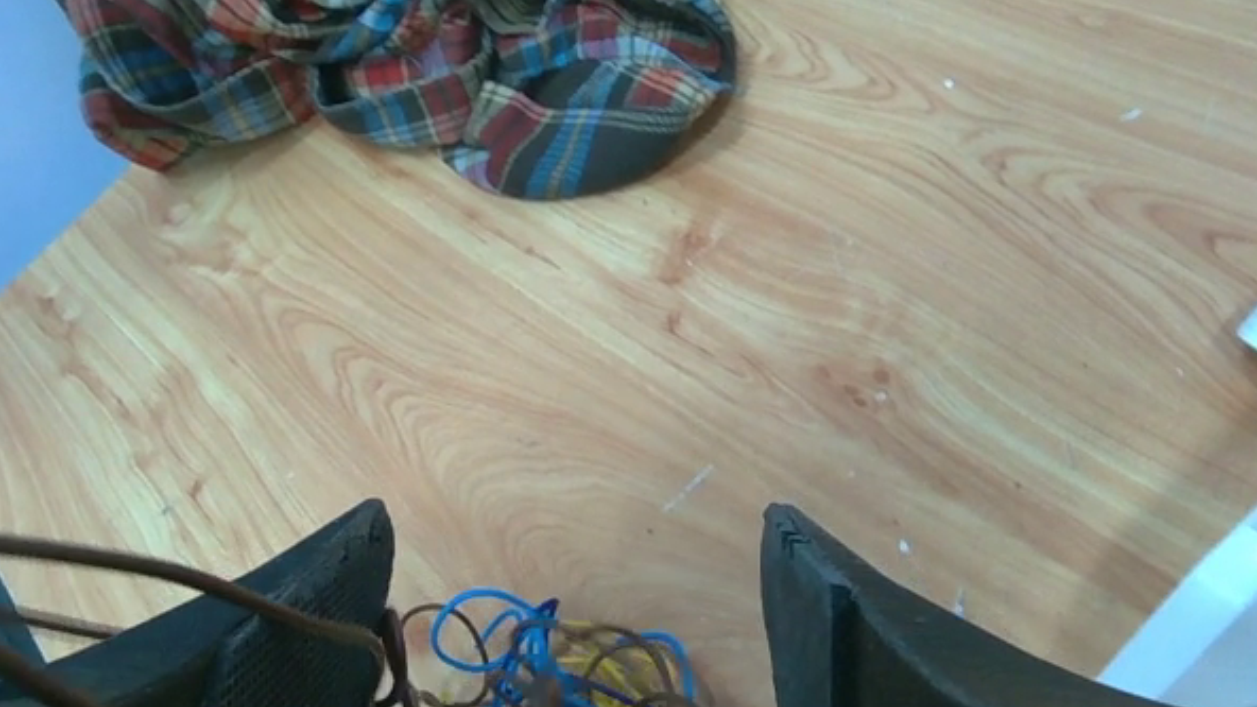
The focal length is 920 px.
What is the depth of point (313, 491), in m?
0.35
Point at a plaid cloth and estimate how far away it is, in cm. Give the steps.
Location: (425, 13)
Edges: (81, 54), (735, 54)
Size in pixels = 735 - 81 = 654 px
Actual size ≈ 29.5 cm
Distance from the camera = focal length * actual size / size in pixels = 920 * 29.5 / 654 = 41.5 cm
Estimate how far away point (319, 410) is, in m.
0.37
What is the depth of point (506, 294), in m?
0.37
